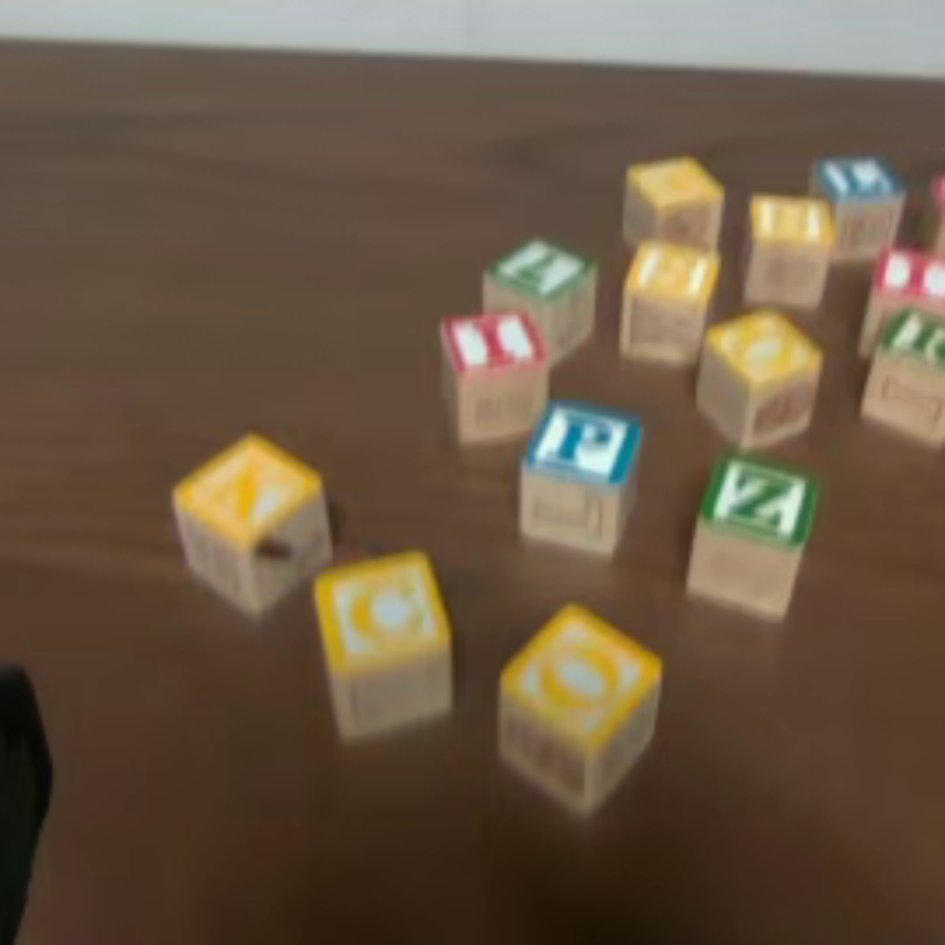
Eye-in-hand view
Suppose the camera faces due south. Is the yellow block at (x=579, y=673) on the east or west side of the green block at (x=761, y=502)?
east
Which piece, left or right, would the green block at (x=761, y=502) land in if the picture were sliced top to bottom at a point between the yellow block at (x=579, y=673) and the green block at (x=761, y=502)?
right
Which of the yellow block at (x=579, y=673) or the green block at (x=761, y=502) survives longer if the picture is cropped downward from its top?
the yellow block
